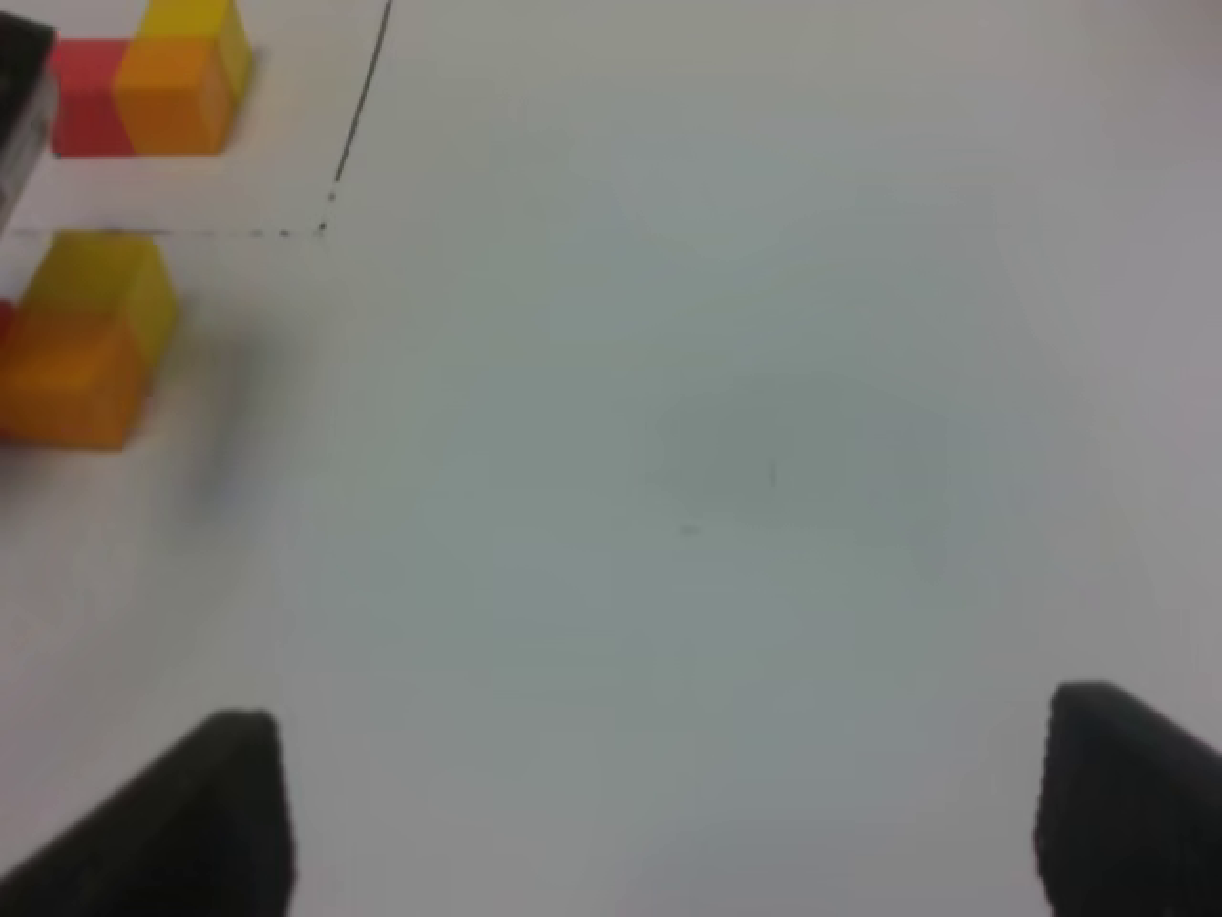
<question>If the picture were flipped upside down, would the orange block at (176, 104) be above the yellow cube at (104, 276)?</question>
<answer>No.</answer>
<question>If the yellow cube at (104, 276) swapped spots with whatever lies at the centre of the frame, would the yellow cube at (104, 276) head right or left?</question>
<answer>Right.</answer>
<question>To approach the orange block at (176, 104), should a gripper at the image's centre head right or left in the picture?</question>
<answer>Left.</answer>
